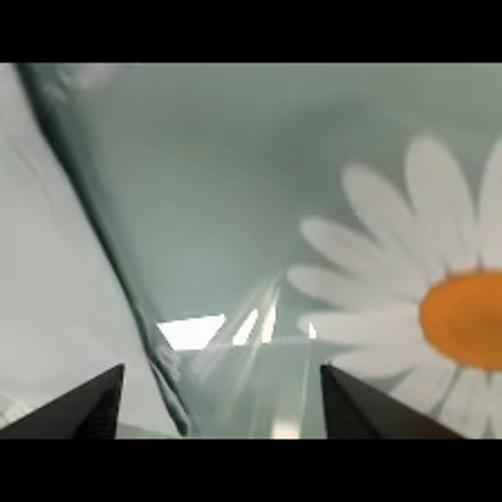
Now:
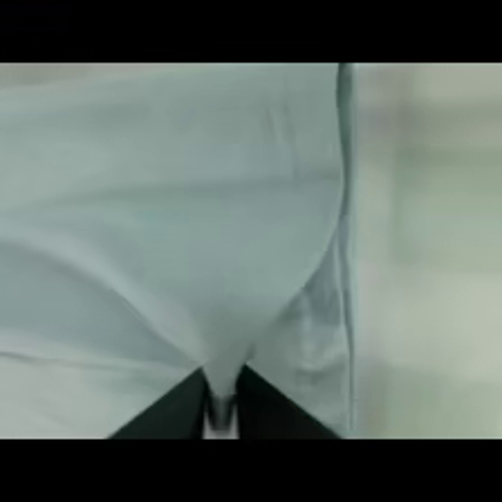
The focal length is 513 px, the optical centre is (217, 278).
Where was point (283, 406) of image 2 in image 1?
on the gripper
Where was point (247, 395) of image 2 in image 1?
on the gripper
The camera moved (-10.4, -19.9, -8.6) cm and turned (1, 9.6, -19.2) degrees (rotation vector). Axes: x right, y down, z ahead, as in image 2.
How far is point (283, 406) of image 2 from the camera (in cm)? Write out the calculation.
Same point in image 1: it moves with the camera, so can't triangulate
Depth: about 15.2 cm
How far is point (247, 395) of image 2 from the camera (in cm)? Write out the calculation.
Same point in image 1: it moves with the camera, so can't triangulate
Depth: about 16.5 cm
